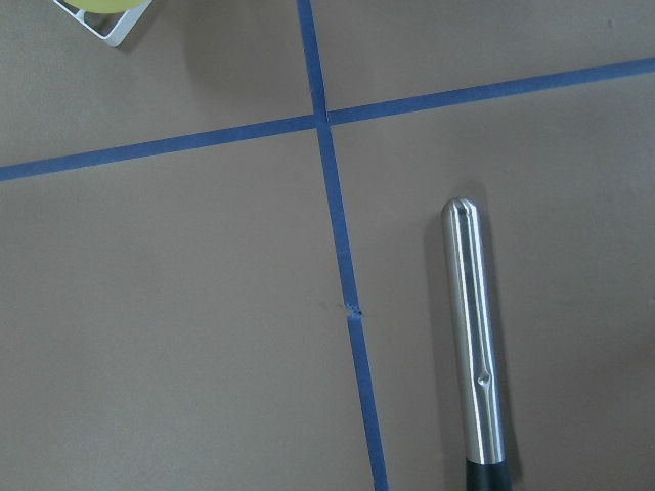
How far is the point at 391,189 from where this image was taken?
1.087ft

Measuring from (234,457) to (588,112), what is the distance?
13.59 inches

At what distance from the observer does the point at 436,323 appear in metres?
0.332

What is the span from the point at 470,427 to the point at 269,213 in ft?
0.654

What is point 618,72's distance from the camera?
0.325 meters

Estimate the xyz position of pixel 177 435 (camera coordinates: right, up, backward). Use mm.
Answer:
(-107, -133, -339)

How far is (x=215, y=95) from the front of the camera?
0.333m

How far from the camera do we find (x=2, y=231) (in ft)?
1.114

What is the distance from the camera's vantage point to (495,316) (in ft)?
1.086

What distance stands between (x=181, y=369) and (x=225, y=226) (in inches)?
4.19

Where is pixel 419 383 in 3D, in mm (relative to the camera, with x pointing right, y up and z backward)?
(64, -94, -333)

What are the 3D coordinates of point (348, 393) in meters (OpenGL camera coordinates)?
(0.014, -0.102, -0.335)

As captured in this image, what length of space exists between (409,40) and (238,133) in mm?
135

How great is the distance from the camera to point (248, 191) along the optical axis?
13.15 inches

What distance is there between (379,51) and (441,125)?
2.63 inches

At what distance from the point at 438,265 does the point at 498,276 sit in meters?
0.043

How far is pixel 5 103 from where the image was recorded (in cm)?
33.8

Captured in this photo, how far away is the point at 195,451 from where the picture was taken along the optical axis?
0.339m
